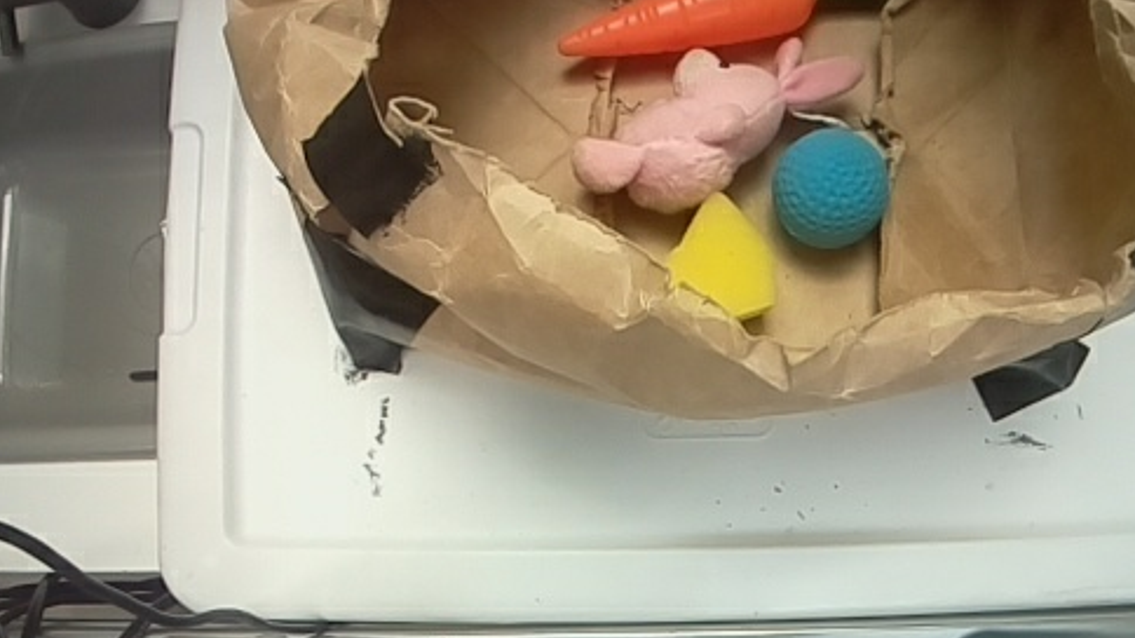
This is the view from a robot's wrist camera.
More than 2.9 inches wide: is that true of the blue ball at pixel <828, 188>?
No

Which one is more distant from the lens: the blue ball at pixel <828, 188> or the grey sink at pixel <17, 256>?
The grey sink sits farther back.

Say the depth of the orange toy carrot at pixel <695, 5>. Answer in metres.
Roughly 0.271 metres.

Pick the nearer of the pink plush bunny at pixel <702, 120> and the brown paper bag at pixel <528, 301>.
The brown paper bag is in front.

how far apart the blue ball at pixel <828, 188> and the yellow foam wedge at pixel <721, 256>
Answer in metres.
approx 0.042 metres

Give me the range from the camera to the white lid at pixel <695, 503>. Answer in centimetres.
Estimated at 28.3 centimetres.

